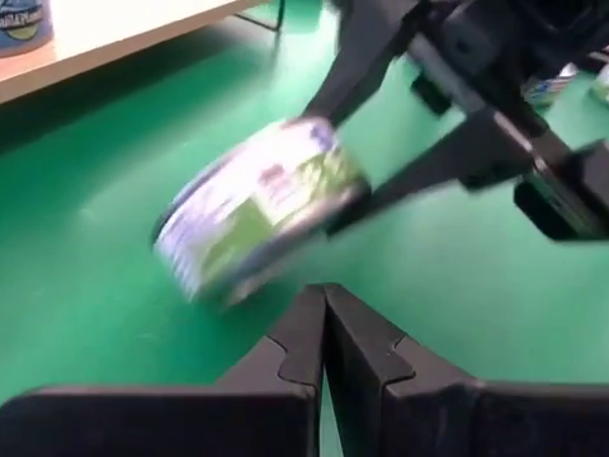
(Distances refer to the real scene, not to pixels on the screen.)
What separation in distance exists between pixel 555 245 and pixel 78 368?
0.275 meters

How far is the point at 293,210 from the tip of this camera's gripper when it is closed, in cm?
3.4

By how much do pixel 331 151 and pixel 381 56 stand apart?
0.051 m

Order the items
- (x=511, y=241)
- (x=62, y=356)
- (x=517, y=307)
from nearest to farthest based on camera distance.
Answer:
1. (x=62, y=356)
2. (x=517, y=307)
3. (x=511, y=241)

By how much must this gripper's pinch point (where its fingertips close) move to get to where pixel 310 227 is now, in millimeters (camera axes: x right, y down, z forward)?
(-4, -20, 25)

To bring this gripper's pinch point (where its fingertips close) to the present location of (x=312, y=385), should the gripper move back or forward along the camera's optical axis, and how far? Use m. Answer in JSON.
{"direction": "back", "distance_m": 0.053}

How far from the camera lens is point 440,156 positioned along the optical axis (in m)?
0.160

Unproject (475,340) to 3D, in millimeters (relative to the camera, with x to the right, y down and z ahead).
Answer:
(83, 55, 202)

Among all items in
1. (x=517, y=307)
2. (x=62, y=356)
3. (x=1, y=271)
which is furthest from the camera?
(x=517, y=307)

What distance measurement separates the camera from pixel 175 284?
0.189m

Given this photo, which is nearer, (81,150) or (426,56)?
(426,56)

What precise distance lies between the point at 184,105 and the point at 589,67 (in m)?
0.510

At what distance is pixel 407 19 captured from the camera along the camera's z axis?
16.6 centimetres

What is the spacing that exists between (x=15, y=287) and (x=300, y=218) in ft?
0.444

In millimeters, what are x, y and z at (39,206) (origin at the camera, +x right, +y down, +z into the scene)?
(-138, -12, 208)

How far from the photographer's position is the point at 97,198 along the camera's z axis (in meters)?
0.219

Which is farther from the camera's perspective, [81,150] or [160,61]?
[160,61]

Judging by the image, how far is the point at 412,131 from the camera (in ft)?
1.109

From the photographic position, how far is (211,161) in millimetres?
261

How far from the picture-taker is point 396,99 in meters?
0.372

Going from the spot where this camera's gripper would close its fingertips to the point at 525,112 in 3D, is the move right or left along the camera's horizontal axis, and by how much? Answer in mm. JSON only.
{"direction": "right", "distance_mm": 80}

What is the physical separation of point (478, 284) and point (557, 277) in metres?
0.056

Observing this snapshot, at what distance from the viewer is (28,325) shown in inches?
6.41

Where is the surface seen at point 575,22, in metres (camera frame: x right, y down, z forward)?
(0.093, -0.071, 0.144)

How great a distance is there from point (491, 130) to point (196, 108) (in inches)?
8.63

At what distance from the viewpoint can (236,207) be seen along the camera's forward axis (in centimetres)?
12.9

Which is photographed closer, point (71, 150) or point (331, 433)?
point (331, 433)
